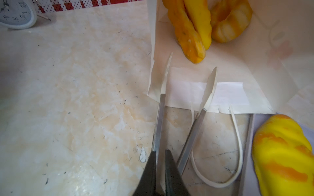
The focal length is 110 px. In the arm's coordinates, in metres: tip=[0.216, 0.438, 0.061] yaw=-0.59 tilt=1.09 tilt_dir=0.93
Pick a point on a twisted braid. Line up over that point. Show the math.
Twisted braid: at (188, 35)
Where the gripper would land: (153, 165)
Error right in the picture ≈ 0.058 m
Error up in the picture ≈ 0.197 m
Picture right, in the arm's axes = (cos(yaw), sin(yaw)) = (cos(-0.59), sin(-0.59)) = (0.831, -0.556)
Picture up, in the arm's axes = (-sin(yaw), cos(yaw)) = (0.556, 0.831)
Move = error right · picture right + error up · picture up = 0.058 · (0.831, -0.556) + 0.197 · (0.556, 0.831) = (0.158, 0.131) m
Target = tip + move = (0.216, 0.438) + (0.158, 0.131) = (0.374, 0.569) m
Length of the move = √(0.158² + 0.131²) = 0.205 m
Lined up to begin with (within 0.02 m)? 0.205 ≥ 0.02, so no
